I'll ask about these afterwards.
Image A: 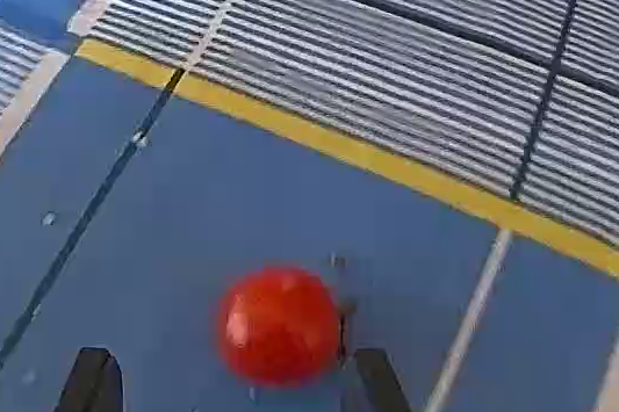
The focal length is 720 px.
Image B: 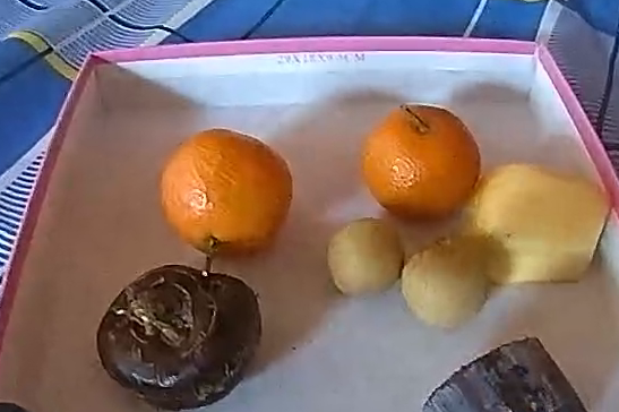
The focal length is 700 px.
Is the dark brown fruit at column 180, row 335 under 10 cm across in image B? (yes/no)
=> Yes
